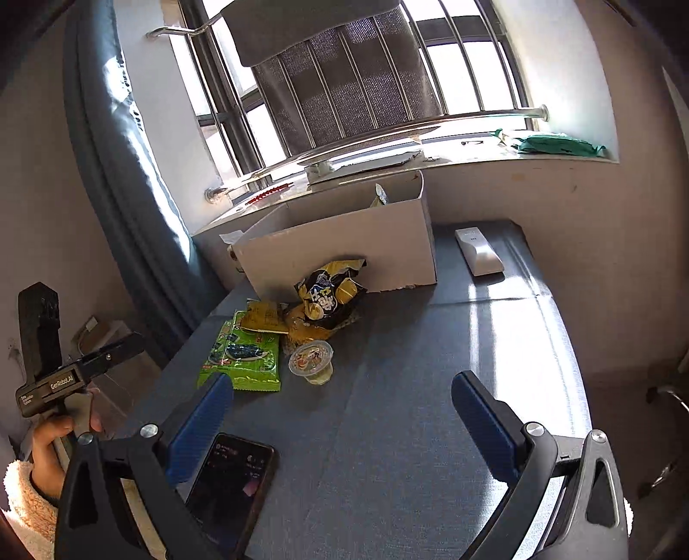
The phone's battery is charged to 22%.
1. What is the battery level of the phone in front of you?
The phone's battery is at 22%.
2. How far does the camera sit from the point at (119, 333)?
~73.2 cm
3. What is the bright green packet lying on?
The table with the blue-grey cover.
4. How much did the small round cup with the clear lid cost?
I can't tell its price from the photo.
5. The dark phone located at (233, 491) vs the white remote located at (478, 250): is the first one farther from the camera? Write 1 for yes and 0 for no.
0
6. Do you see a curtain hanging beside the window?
Yes, a blue-grey curtain hangs to the left of the window.
